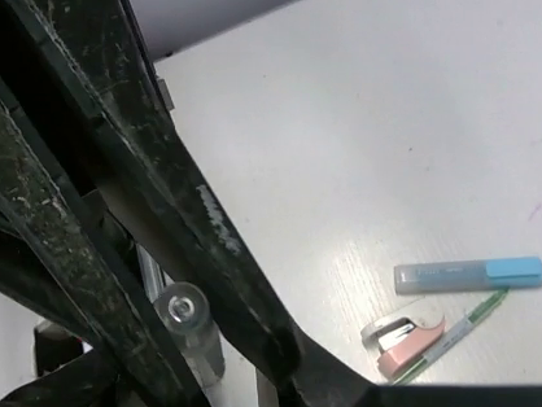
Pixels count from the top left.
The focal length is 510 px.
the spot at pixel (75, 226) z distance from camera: 7.7 centimeters.
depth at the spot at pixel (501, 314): 42.0 centimeters.
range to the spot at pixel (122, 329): 8.1 centimeters.
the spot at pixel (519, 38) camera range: 55.0 centimeters.
